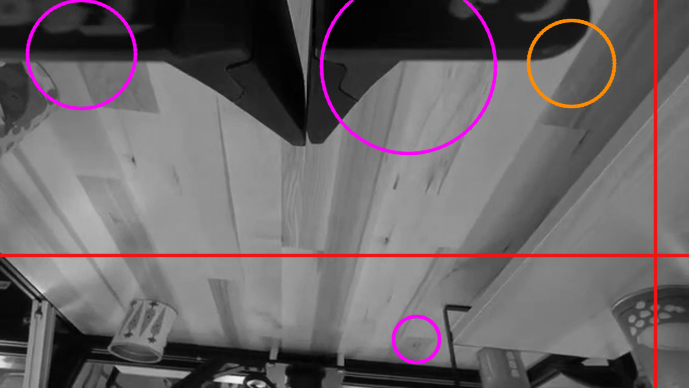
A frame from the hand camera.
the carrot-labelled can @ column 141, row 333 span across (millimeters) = 56
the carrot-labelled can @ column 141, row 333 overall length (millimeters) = 79
